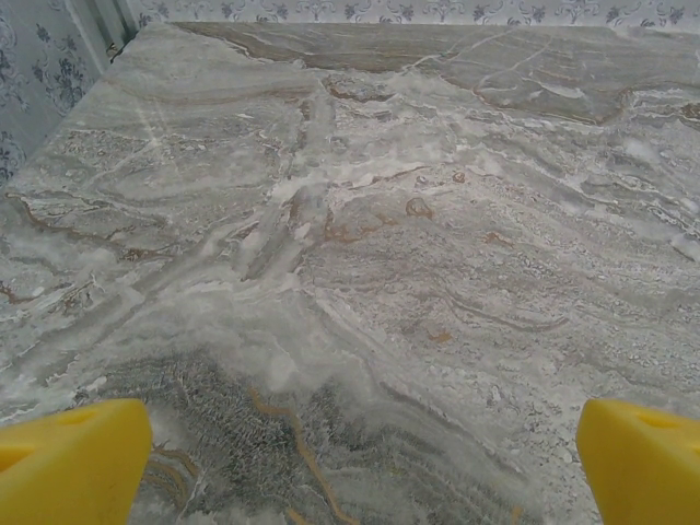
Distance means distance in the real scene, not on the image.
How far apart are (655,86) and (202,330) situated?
0.33m

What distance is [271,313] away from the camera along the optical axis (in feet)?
0.61

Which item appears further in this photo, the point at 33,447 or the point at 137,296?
the point at 137,296

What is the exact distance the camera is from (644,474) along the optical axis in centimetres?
7.2

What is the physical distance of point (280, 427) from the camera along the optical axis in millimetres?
157

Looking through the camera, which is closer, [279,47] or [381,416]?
[381,416]

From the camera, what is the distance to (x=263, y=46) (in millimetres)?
346

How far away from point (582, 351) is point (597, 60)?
0.827 ft

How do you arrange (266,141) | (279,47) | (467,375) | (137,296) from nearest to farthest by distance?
(467,375), (137,296), (266,141), (279,47)

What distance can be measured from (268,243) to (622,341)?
0.535 ft

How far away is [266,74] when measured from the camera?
0.32 metres

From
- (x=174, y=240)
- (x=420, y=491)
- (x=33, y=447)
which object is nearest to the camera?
(x=33, y=447)

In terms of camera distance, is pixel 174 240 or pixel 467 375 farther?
pixel 174 240

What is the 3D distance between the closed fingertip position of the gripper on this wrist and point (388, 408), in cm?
7.1

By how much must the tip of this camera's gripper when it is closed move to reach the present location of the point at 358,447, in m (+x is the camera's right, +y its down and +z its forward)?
(0.000, 0.031, 0.059)

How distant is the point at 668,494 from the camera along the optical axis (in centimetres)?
6.7

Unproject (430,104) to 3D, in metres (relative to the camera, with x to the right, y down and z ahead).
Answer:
(0.050, -0.106, 0.286)

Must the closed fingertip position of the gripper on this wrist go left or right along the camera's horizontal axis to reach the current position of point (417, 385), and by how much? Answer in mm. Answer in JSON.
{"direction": "right", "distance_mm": 23}

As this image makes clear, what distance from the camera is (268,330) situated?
0.599ft

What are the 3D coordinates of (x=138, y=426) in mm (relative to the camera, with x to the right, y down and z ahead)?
(-46, 35, 91)

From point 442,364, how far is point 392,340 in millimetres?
22

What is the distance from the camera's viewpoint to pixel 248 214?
0.741 ft

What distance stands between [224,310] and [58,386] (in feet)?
0.23

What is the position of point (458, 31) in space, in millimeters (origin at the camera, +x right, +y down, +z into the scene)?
(86, -192, 353)

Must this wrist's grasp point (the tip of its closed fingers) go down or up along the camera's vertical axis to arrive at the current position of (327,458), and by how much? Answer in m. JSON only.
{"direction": "down", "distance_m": 0.034}

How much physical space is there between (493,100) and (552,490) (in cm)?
23.7

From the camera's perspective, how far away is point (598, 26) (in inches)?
13.80
